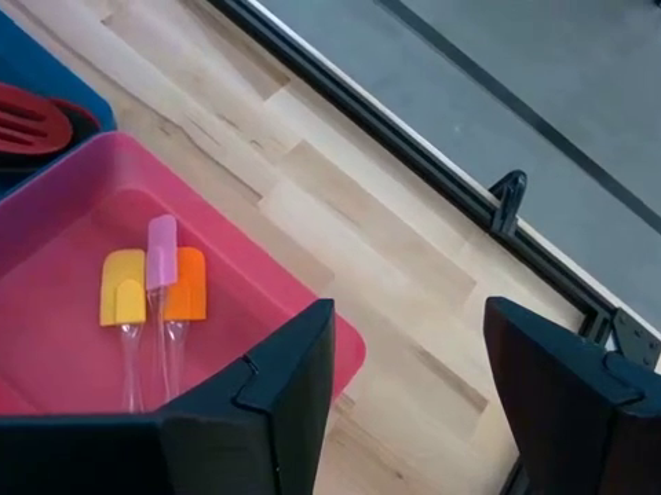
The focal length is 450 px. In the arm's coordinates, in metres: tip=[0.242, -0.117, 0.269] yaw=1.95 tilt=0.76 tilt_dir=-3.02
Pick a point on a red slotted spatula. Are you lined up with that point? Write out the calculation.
Red slotted spatula: at (3, 118)
Spot straight below the gripper: (310, 386)
Offset right in the picture ≈ -0.247 m
Offset up in the picture ≈ 0.187 m
Picture right, in the arm's axes = (cos(yaw), sin(yaw)) = (cos(1.95), sin(1.95)) = (-0.370, 0.929)
Picture up, in the arm's axes = (-sin(yaw), cos(yaw)) = (-0.929, -0.370)
Move = offset right × picture right + offset up × picture up = -0.247 × (-0.370, 0.929) + 0.187 × (-0.929, -0.370) = (-0.082, -0.299) m
Target = tip + move = (0.242, -0.117) + (-0.082, -0.299) = (0.160, -0.416) m
Length of the move = √((-0.082)² + (-0.299)²) = 0.310 m
Lined up (within 0.02 m)? 0.310 ≥ 0.02, so no
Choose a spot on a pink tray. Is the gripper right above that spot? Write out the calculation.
Pink tray: at (28, 355)
Spot straight below the gripper: (310, 386)
Offset right in the picture ≈ -0.206 m
Offset up in the picture ≈ 0.016 m
Picture right, in the arm's axes = (cos(yaw), sin(yaw)) = (cos(1.95), sin(1.95)) = (-0.370, 0.929)
Picture up, in the arm's axes = (-sin(yaw), cos(yaw)) = (-0.929, -0.370)
Move = offset right × picture right + offset up × picture up = -0.206 × (-0.370, 0.929) + 0.016 × (-0.929, -0.370) = (0.061, -0.197) m
Target = tip + move = (0.242, -0.117) + (0.061, -0.197) = (0.303, -0.314) m
Length of the move = √(0.061² + (-0.197)²) = 0.206 m
Lined up (within 0.02 m)? 0.206 ≥ 0.02, so no
